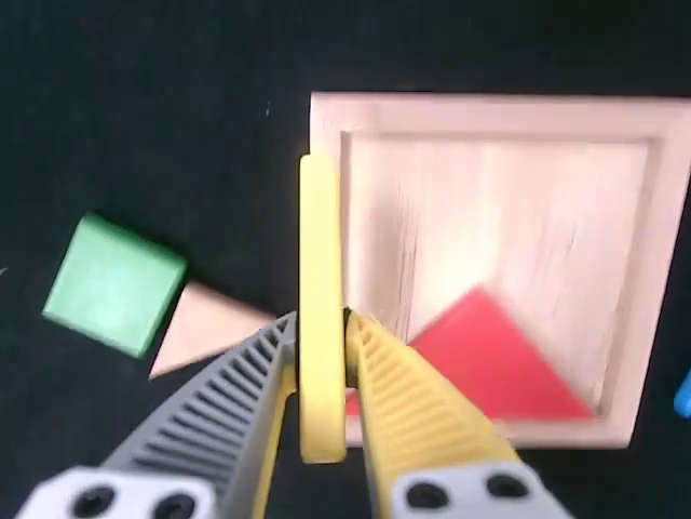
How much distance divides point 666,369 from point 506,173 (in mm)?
97

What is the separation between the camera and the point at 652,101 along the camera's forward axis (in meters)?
0.15

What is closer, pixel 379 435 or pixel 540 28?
pixel 379 435

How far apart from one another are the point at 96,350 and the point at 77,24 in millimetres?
104

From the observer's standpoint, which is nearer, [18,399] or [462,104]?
[462,104]

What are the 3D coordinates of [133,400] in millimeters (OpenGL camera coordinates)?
(-72, -53, -176)

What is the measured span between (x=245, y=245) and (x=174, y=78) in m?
0.06

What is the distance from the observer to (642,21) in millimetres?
144

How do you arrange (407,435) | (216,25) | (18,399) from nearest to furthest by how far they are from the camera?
(407,435), (216,25), (18,399)

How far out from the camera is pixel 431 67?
147 mm

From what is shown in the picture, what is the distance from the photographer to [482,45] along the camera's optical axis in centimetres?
14.5

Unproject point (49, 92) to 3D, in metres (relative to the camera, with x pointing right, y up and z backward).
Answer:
(-0.085, 0.048, -0.147)

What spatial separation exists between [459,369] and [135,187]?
0.12 m

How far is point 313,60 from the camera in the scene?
146 mm

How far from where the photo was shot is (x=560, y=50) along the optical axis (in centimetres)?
14.6

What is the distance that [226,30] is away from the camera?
0.469 ft

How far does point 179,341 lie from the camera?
0.17m
